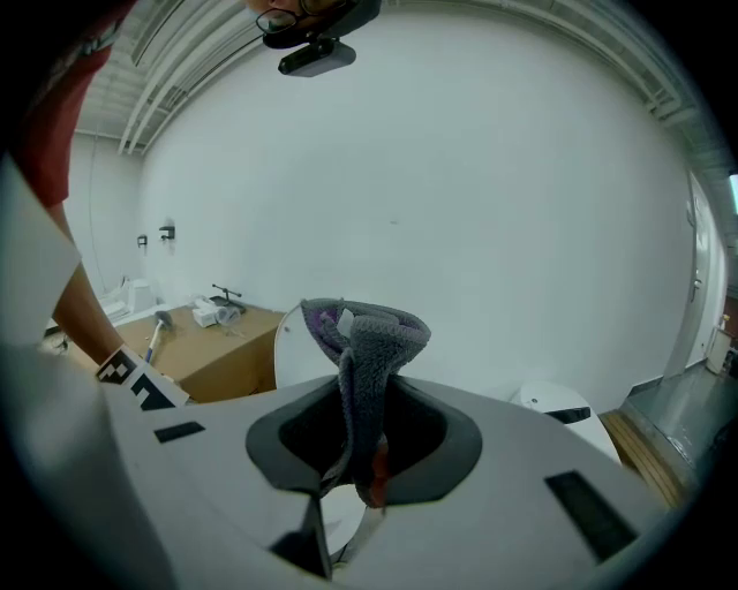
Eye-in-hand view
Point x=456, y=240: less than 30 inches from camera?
yes

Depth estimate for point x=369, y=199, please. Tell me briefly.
Around 22.1 inches.

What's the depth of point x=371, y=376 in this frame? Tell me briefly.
Roughly 3.5 inches.

